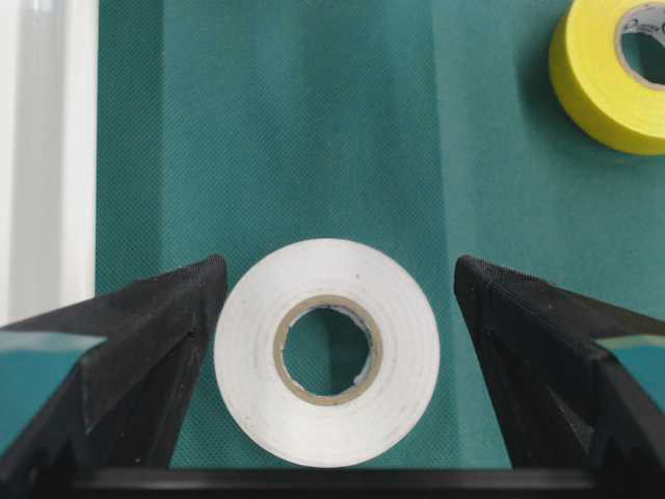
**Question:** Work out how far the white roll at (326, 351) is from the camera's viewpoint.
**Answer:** about 238 mm

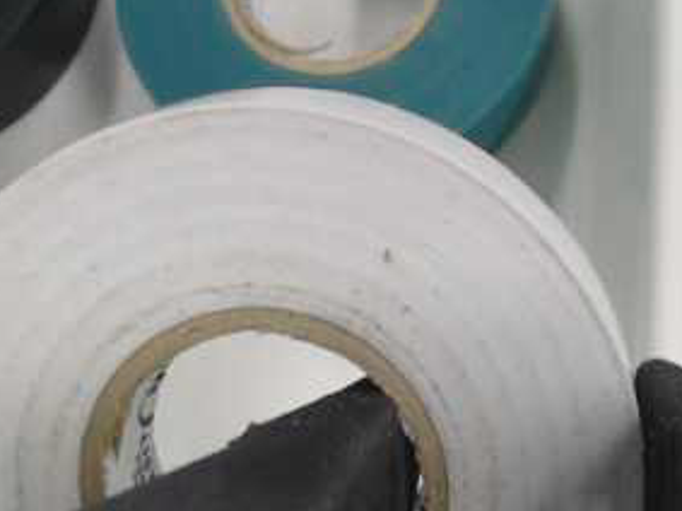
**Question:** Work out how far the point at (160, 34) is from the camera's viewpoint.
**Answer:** about 256 mm

